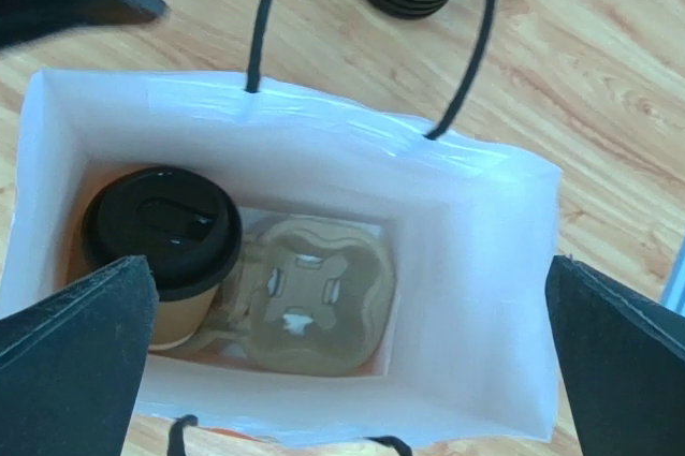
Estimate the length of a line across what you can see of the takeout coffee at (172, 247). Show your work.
Physical size ≈ 8.5 cm
Endpoints: (113, 182), (213, 293)
Size in the image = sqrt((213 - 113)^2 + (293 - 182)^2) = 149 px
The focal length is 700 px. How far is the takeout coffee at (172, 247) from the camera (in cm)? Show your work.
Depth = focal length * physical size / size in the image = 700 * 8.5 / 149 = 39.9 cm
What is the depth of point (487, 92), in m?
0.590
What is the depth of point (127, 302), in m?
0.132
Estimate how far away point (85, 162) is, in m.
0.369
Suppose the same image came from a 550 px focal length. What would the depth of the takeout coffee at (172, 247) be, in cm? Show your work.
Depth = focal length * physical size / size in the image = 550 * 8.5 / 149 = 31.4 cm
